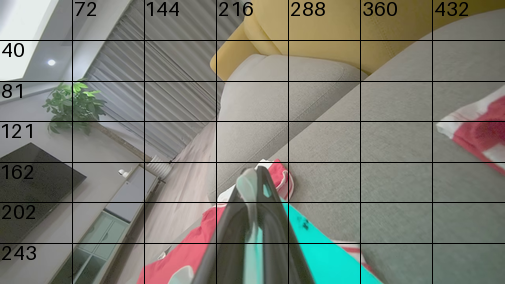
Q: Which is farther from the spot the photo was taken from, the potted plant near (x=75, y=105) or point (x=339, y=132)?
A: The potted plant near (x=75, y=105).
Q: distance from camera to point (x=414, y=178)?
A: 15.4cm.
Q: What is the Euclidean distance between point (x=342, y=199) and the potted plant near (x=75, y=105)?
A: 375.0cm.
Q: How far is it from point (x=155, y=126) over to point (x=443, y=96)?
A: 396.0cm.
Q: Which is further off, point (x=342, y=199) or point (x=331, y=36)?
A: Point (x=331, y=36).
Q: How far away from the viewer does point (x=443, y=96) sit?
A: 18.4cm.
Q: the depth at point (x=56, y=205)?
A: 192.4cm.
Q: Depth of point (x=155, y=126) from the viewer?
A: 357.5cm.
